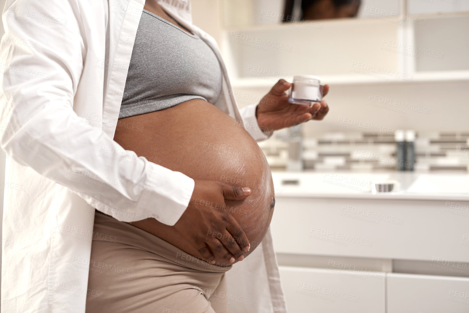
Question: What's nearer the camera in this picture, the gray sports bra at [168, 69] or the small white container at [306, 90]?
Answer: the gray sports bra

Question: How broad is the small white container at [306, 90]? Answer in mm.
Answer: 61 mm

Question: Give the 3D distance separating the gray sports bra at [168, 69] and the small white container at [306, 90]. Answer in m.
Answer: 0.343 m

